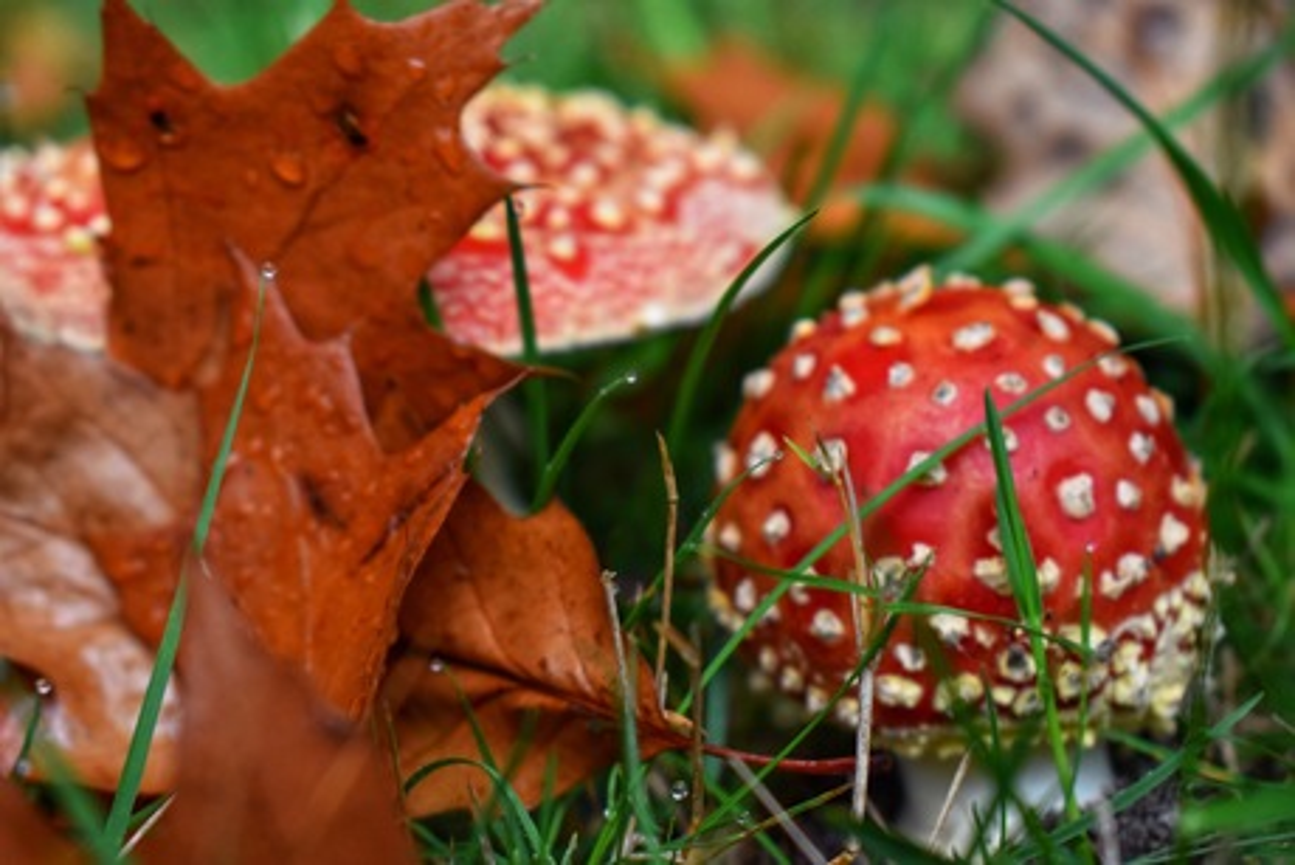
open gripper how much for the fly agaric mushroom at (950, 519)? About 6.4 cm.
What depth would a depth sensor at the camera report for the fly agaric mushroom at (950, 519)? About 32.0 cm.
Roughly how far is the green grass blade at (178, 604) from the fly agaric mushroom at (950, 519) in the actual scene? About 10.1 cm.
